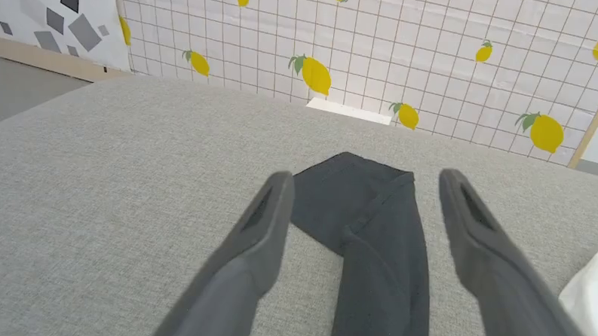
The camera depth at the spot at [43, 16] is 44.1 inches.
The distance of the spot at [207, 53] from the spot at [56, 0] is about 17.7 inches.
In camera coordinates, the spot at [56, 0] has a depth of 42.2 inches.
The z-distance from the camera to the spot at [577, 135] is 30.0 inches.
